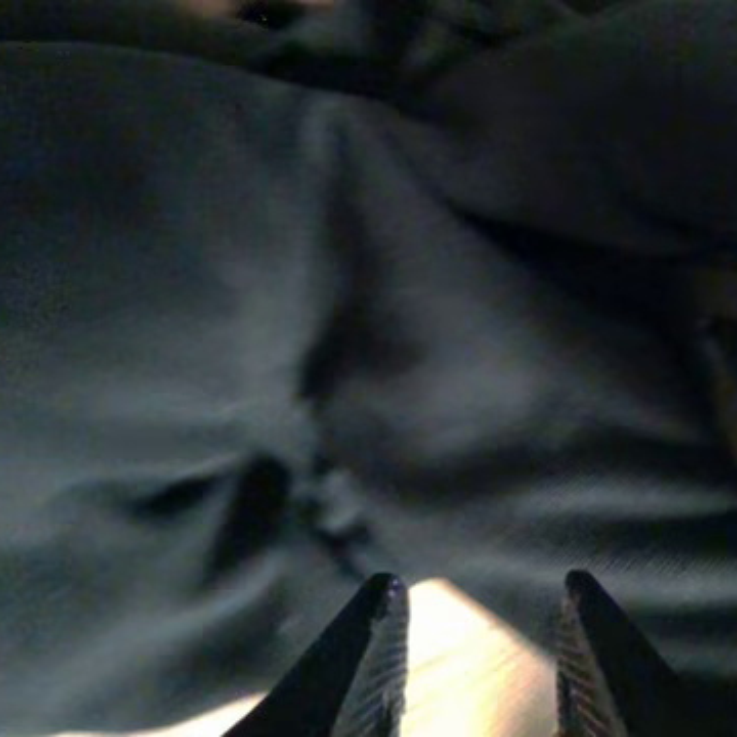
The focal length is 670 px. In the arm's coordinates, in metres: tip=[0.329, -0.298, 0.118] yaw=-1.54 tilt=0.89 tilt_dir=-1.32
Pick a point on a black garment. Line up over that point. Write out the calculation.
Black garment: pixel (203, 308)
Going straight down, the gripper lands at: (108, 413)
Offset right in the image ≈ 0.024 m
Offset up in the image ≈ 0.025 m
Image right, in the arm's axes = (cos(yaw), sin(yaw)) = (cos(-1.54), sin(-1.54)) = (0.031, -1.000)
Image up, in the arm's axes = (-sin(yaw), cos(yaw)) = (1.000, 0.031)
Move = offset right · image right + offset up · image up = 0.024 · (0.031, -1.000) + 0.025 · (1.000, 0.031) = (0.026, -0.023) m
New position = tip + move = (0.329, -0.298) + (0.026, -0.023) = (0.355, -0.321) m
Length of the move = √(0.026² + (-0.023)²) = 0.035 m
Lined up to begin with (within 0.02 m)? 0.035 ≥ 0.02, so no
